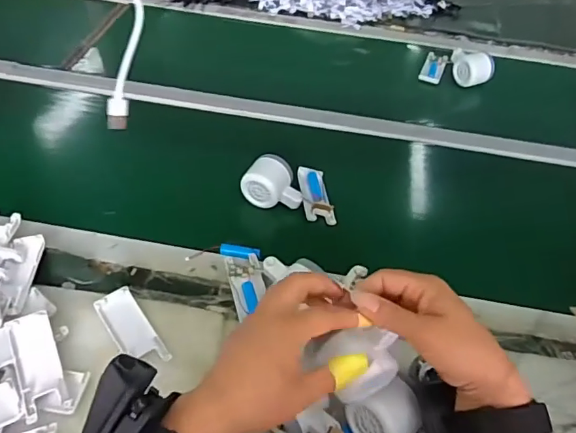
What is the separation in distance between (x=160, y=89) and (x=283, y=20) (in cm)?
39.8

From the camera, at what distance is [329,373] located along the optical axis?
13.70 inches

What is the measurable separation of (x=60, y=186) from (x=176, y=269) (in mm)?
296

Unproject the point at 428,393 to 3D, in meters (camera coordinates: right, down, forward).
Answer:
(0.120, 0.150, 0.413)

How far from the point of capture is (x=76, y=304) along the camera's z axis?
1.751ft

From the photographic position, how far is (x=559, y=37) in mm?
1338

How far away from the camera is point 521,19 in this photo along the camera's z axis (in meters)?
1.361

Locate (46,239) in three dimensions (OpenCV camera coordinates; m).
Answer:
(-0.292, 0.027, 0.587)

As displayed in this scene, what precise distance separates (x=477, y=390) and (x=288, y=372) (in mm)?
145

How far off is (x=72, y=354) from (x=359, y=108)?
723 mm

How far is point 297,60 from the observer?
1.038 meters

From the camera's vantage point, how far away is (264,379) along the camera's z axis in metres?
0.343

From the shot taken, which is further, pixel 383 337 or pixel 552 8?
pixel 552 8

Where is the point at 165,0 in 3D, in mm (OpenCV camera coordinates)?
(-269, -472, 1066)

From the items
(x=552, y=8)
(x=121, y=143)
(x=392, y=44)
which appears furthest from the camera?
(x=552, y=8)

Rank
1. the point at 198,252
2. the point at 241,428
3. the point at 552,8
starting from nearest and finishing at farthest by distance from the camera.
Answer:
the point at 241,428, the point at 198,252, the point at 552,8

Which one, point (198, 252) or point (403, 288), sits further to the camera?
point (198, 252)

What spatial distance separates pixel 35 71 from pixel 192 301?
0.546 m

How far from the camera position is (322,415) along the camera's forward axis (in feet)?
1.434

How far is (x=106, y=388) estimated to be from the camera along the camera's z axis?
1.038ft

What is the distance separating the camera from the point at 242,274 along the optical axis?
572mm

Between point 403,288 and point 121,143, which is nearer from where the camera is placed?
point 403,288
